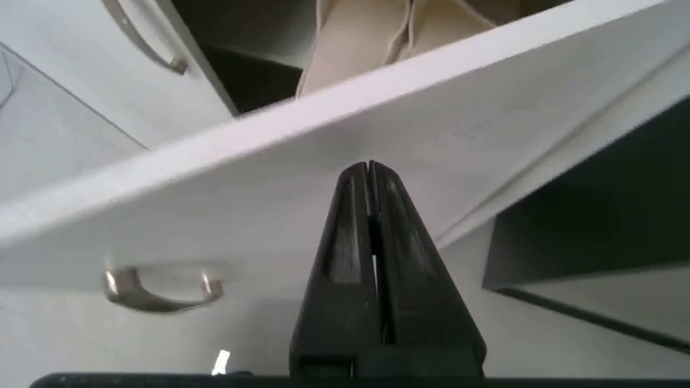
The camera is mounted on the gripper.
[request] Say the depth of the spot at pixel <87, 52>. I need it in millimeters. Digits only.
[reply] 337
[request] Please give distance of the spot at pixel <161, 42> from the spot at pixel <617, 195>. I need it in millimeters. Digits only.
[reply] 548
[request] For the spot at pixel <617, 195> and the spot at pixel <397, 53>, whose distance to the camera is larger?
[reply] spot at pixel <617, 195>
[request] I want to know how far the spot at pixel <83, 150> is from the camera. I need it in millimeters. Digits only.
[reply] 1088
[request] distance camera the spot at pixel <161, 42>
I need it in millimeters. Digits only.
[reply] 280
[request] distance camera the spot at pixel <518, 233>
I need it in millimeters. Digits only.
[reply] 747
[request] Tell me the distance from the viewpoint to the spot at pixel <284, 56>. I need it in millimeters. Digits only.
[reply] 386
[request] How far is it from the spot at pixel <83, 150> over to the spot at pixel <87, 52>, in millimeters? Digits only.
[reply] 938
